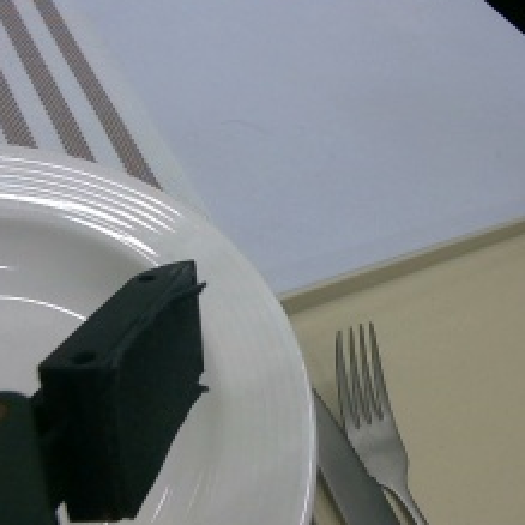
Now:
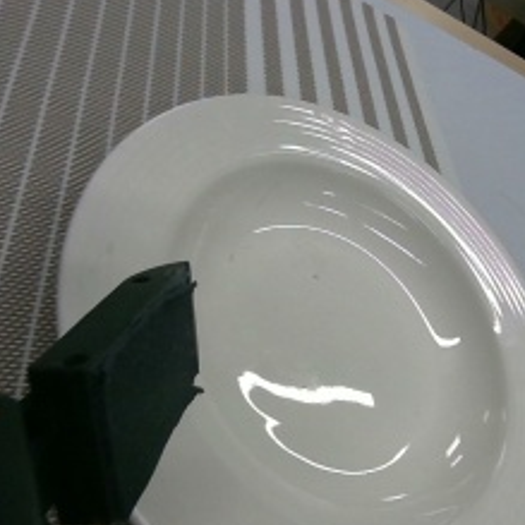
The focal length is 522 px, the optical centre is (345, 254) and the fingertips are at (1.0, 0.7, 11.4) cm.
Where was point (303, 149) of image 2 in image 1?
out of view
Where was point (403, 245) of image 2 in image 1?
[69, 274]
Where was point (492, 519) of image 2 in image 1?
out of view
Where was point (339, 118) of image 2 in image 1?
out of view
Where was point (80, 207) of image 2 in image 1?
out of view
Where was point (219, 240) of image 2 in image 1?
out of view
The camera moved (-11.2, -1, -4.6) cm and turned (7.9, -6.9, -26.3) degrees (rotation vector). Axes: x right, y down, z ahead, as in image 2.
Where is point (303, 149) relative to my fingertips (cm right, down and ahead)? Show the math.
Same point in image 1: out of view, so can't triangulate
Depth: about 23.2 cm
Right of the camera = (x - centre x) * depth / focal length = (303 - 345) * 23.2 / 522 = -1.9 cm
Down from the camera = (y - centre y) * depth / focal length = (149 - 254) * 23.2 / 522 = -4.7 cm
Offset = (right, down, depth) - fingertips = (-1.9, -4.7, 23.2) - (1.0, 0.7, 11.4) = (-2.9, -5.4, 11.8) cm
Is that point where the fingertips would close? no
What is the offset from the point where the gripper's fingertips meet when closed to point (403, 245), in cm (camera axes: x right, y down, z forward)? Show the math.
Same point in image 1: (69, 274)
Lens distortion: small
Corrected for the turn = (69, 274) rotated by (-7.9, 6.9, 26.3) degrees = (146, 237)
Shift in x = 146 - 403 = -257 px
Pixels from centre = 146 - 345 = -199 px
Depth = (focal length * move right - pixels from centre * move ahead) / shift = (522 * (-11.2) - (-199) * (-4.6)) / (-257) = (-5846.4 - 915.4) / (-257) = -6761.8 / (-257) = 26.3 cm
Right of the camera = (x - centre x) * depth / focal length = (403 - 345) * 26.3 / 522 = 2.9 cm
Down from the camera = (y - centre y) * depth / focal length = (245 - 254) * 26.3 / 522 = -0.5 cm
Offset = (right, down, depth) - fingertips = (2.9, -0.5, 26.3) - (1.0, 0.7, 11.4) = (1.9, -1.2, 14.9) cm
Is that point where the fingertips would close? no
